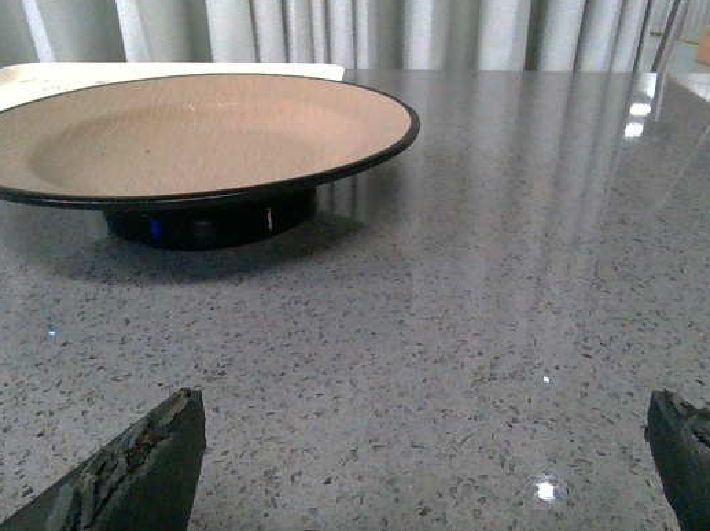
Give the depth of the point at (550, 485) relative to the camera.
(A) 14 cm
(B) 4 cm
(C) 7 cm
(A)
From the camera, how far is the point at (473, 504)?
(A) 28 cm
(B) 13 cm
(B)
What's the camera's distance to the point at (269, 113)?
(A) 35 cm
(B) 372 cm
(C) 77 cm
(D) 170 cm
(A)
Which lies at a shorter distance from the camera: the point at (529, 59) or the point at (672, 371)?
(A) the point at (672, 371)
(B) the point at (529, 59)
(A)
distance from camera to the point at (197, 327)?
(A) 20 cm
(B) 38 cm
(A)
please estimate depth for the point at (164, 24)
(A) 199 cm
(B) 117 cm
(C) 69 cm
(C)
